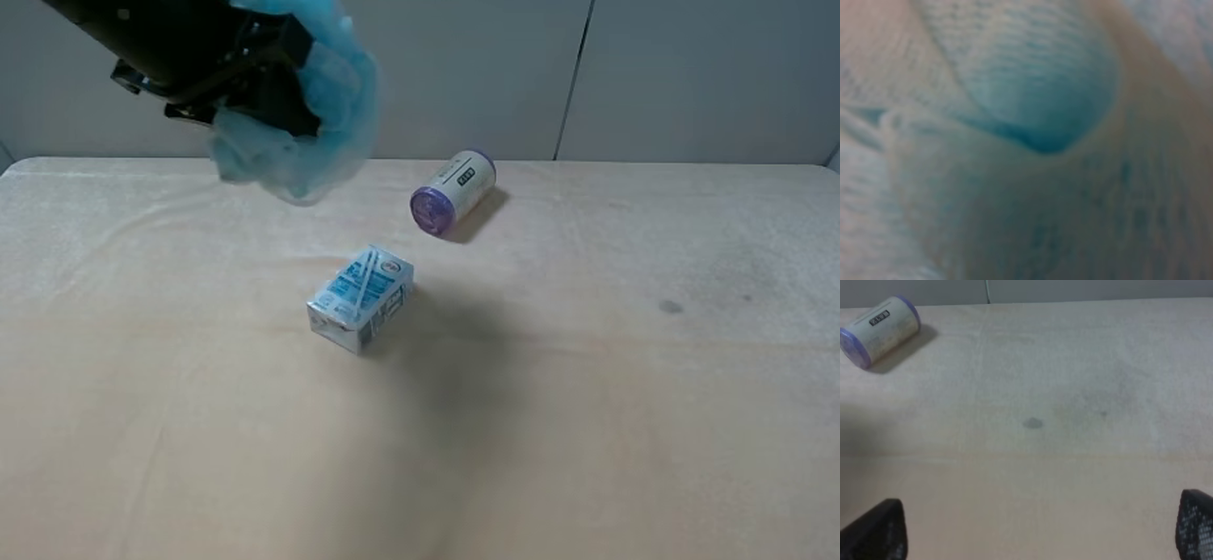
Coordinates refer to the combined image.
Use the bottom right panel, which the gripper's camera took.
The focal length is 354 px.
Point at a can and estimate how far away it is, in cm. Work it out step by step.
Pixel: (878, 329)
Opposite edges: (845, 354), (912, 305)
Size in pixels = √((912 − 845)² + (354 − 305)²) = 83 px
Actual size ≈ 12.7 cm
Depth = focal length × actual size ÷ size in pixels = 354 × 12.7 ÷ 83 = 54.2 cm
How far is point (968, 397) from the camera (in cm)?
50.9
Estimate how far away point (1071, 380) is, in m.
0.529
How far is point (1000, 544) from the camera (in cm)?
36.9
